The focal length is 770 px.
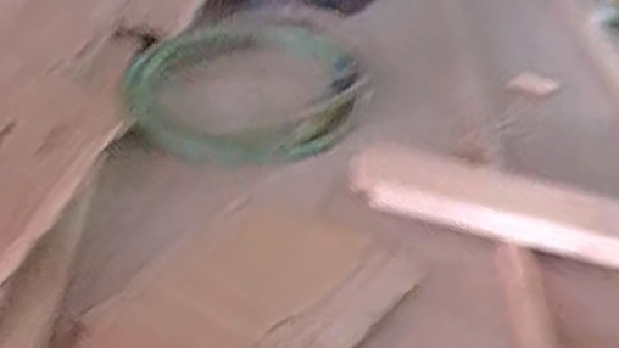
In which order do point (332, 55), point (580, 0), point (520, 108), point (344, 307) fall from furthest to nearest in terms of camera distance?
point (580, 0)
point (332, 55)
point (520, 108)
point (344, 307)

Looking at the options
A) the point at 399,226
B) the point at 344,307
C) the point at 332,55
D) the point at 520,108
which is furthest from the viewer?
the point at 332,55

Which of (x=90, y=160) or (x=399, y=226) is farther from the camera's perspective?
(x=90, y=160)

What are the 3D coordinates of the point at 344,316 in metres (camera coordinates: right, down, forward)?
(0.029, 0.120, 0.646)

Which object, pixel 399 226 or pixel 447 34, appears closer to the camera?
pixel 399 226

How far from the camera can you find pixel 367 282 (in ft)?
2.226

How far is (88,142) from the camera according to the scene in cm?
83.4

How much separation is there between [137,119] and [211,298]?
243mm

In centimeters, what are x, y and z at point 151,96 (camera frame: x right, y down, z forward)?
(-18.2, -8.9, 89.0)

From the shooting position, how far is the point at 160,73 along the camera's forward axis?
0.958 m

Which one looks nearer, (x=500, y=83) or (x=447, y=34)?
(x=500, y=83)

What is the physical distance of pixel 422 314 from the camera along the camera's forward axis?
0.638m

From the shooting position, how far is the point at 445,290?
25.92 inches

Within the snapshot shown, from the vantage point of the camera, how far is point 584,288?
2.163ft

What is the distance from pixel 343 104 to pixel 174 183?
23.3 centimetres

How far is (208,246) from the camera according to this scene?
735 mm

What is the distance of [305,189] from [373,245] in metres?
0.102

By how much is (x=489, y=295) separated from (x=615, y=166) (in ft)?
0.740

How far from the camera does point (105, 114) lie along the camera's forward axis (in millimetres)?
849

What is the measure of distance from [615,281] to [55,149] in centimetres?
57.2

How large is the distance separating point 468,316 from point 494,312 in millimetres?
22

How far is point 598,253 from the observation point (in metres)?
0.687

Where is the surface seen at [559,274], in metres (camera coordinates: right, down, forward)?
(0.216, 0.087, 0.675)
